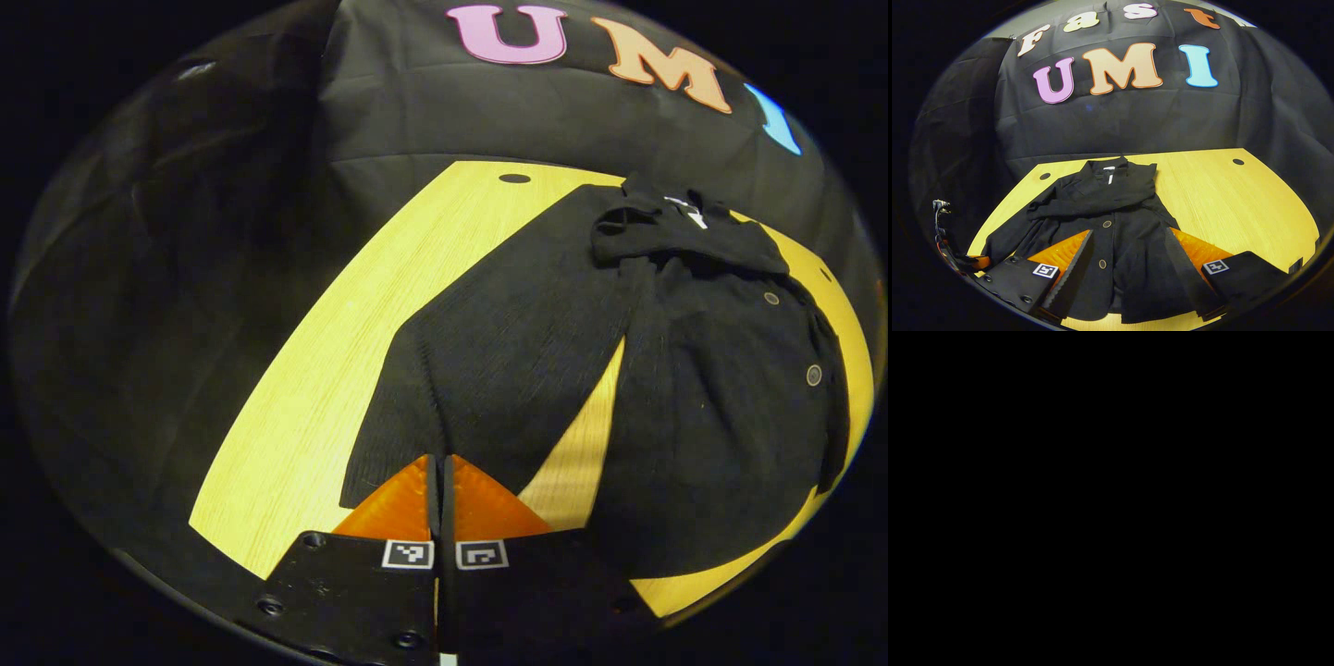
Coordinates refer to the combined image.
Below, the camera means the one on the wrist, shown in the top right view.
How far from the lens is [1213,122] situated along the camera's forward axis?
1.960 ft

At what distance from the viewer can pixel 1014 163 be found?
93.8cm

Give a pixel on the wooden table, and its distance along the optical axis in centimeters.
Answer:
(1248,207), 25.2 centimeters

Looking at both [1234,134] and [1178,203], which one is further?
[1234,134]

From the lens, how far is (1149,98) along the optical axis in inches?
25.62

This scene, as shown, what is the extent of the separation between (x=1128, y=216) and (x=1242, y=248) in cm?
27.0

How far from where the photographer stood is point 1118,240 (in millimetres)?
262

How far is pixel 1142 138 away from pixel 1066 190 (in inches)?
19.08

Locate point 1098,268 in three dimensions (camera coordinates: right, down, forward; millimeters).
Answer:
(-30, 201, 206)

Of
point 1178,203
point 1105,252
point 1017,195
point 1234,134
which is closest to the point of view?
point 1105,252

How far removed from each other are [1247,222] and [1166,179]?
0.916 feet

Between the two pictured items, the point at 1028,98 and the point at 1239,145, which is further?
the point at 1028,98

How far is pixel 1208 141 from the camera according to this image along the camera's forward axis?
2.133ft

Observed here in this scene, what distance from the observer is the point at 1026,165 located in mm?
949

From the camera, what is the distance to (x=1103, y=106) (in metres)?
0.72

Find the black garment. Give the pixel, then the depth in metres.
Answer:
(1115, 239), 0.262 metres

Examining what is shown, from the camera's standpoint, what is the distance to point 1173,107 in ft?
2.08

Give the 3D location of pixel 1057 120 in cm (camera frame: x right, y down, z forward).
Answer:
(-31.5, -29.5, 79.4)

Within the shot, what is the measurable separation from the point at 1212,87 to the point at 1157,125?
377 mm
